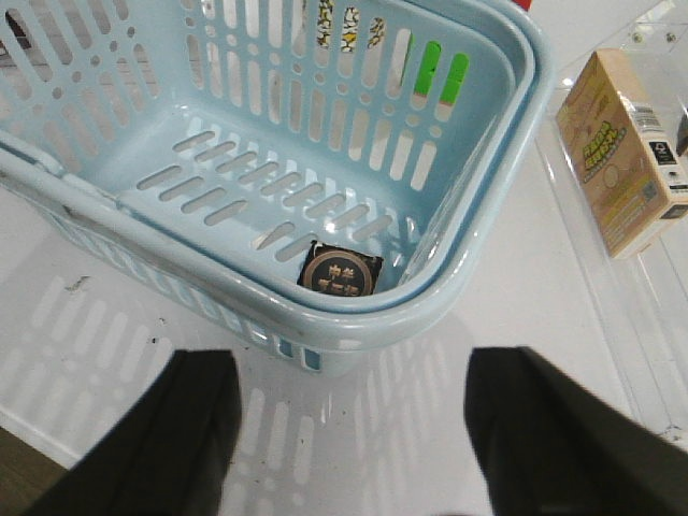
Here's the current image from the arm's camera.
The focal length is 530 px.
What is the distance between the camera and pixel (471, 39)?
313 millimetres
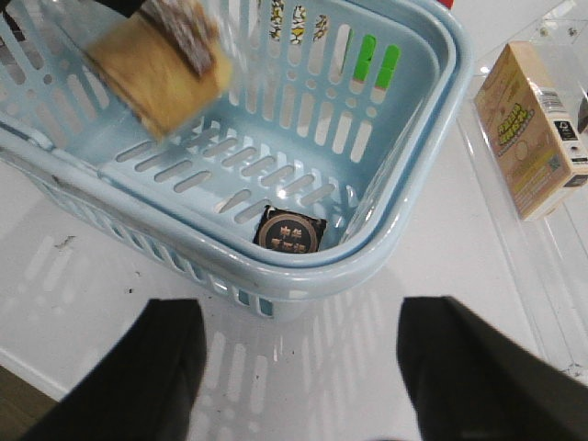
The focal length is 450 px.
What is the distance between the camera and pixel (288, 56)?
374 millimetres
